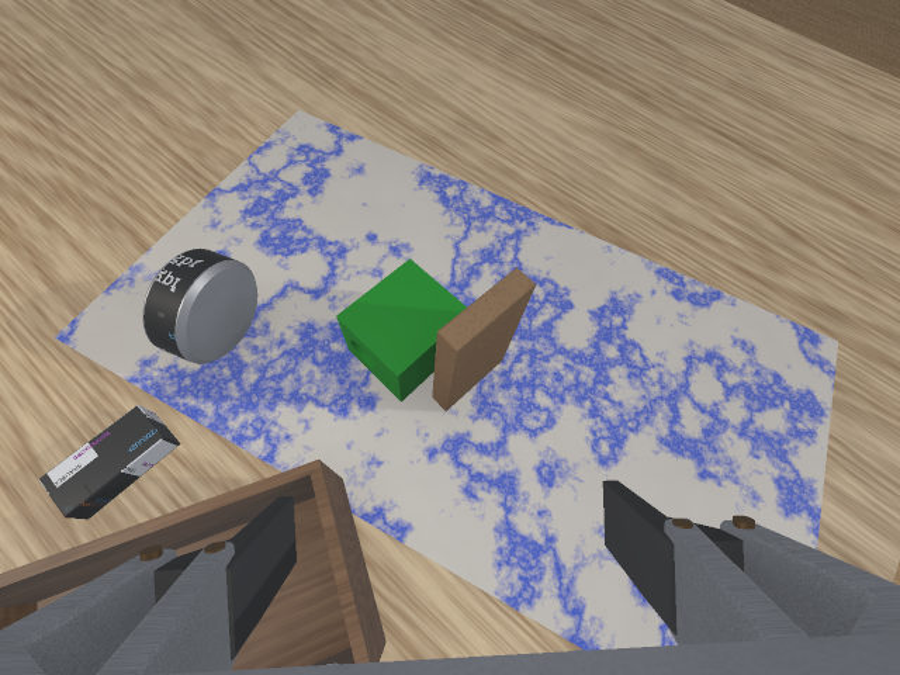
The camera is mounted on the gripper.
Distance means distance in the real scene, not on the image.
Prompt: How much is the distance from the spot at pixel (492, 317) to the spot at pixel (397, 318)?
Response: ~3.7 inches

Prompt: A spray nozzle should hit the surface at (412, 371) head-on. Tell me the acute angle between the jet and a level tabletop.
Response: ~1 degree

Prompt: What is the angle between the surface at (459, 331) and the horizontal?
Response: ~0 degrees

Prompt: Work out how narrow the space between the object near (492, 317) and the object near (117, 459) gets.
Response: ~7.7 inches

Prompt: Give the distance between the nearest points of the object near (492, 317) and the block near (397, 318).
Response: ~0.6 inches

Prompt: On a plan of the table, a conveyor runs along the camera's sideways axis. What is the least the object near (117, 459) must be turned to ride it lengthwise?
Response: ~48 degrees

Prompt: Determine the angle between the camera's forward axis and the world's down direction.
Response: ~26 degrees

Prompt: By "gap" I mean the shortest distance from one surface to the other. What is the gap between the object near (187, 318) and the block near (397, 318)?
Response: ~3.4 inches

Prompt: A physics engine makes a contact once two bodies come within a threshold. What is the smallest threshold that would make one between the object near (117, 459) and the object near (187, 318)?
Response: ~1.7 inches

